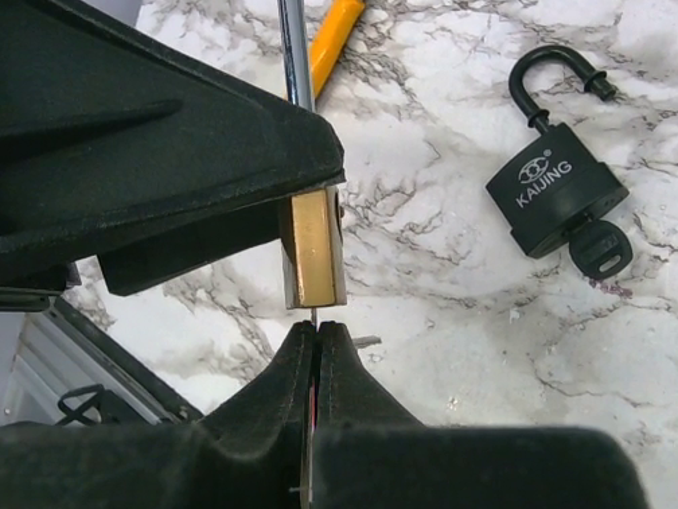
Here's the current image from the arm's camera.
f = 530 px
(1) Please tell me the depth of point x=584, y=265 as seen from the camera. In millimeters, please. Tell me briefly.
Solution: 259 millimetres.
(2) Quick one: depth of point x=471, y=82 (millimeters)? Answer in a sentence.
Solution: I'd estimate 327 millimetres.
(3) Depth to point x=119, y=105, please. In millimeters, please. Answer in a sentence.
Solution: The depth is 112 millimetres.
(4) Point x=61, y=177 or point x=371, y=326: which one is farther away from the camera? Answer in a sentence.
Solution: My answer is point x=371, y=326.
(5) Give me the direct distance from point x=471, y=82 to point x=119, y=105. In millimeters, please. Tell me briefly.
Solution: Best guess: 262 millimetres.
